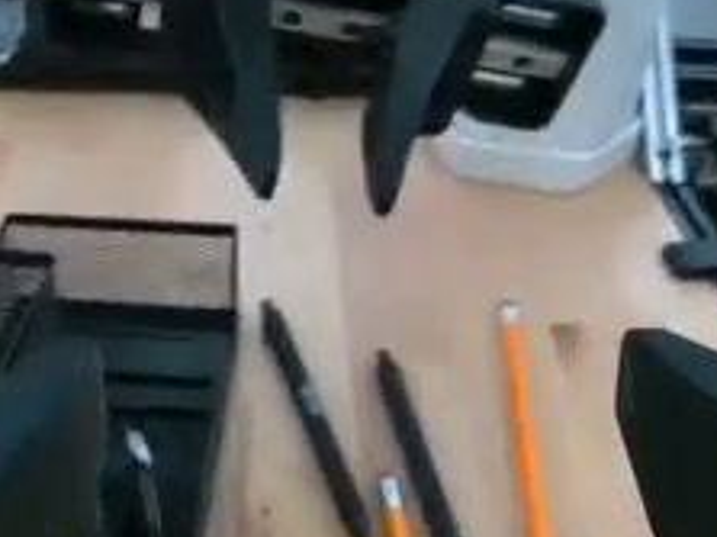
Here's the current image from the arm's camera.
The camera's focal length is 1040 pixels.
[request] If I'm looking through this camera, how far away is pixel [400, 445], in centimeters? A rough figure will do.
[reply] around 41 cm
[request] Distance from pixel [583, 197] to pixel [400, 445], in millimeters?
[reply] around 235 mm
